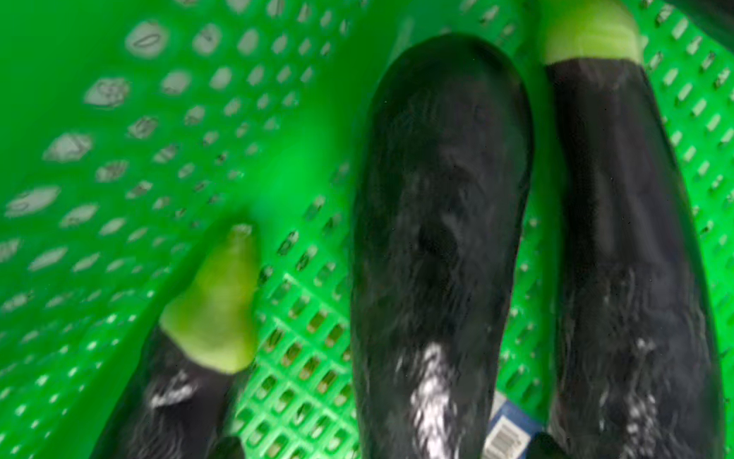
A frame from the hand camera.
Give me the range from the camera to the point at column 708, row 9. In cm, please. approximately 10.4 centimetres
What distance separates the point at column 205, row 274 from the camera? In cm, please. approximately 11.9 centimetres
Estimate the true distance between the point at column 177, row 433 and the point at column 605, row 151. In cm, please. approximately 11.6 centimetres
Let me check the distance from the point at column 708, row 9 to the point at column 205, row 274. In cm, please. approximately 13.3 centimetres
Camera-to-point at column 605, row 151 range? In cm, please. approximately 10.3 centimetres
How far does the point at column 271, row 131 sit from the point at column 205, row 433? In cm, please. approximately 7.0 centimetres
